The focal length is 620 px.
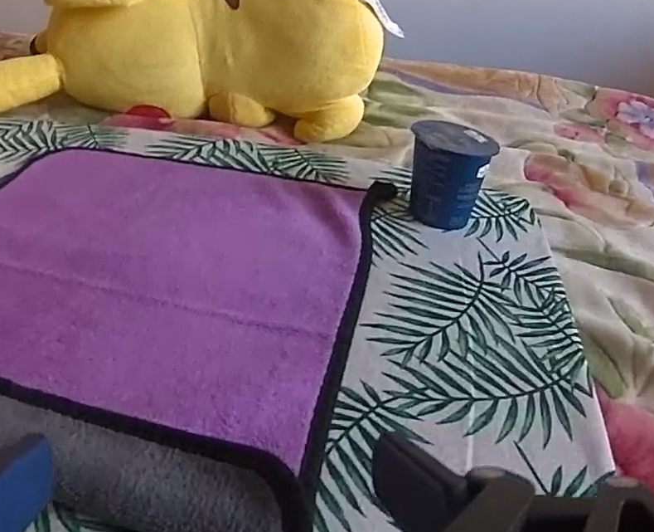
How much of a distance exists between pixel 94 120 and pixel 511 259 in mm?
437

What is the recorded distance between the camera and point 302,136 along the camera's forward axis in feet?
2.106

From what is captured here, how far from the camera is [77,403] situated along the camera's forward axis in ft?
0.795

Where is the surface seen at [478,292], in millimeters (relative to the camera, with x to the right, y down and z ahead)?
(98, 16, 387)

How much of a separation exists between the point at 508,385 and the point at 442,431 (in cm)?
5.7

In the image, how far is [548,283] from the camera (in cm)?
40.9

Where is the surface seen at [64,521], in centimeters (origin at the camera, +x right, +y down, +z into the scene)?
(-9.8, 9.8, 20.4)

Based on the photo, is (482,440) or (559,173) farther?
(559,173)

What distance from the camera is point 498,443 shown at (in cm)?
27.8

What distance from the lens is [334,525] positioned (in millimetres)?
226

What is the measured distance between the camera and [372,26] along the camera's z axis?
1.962ft

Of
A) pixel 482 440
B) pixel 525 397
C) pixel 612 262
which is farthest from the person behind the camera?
pixel 612 262

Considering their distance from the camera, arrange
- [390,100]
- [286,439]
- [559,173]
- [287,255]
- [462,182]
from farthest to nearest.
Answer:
[390,100] → [559,173] → [462,182] → [287,255] → [286,439]

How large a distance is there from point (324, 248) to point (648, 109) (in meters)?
0.691

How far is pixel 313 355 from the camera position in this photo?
12.04 inches

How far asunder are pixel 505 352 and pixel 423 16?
135.4cm

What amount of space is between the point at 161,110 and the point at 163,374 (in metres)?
0.414

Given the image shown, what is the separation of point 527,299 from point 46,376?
29.3 cm

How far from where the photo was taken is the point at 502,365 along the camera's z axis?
329mm

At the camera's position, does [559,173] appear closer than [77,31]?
No

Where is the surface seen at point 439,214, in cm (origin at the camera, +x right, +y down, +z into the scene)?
(8.4, -3.8, 44.7)

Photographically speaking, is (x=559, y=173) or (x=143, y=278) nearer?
(x=143, y=278)

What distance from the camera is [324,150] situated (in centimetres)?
62.2
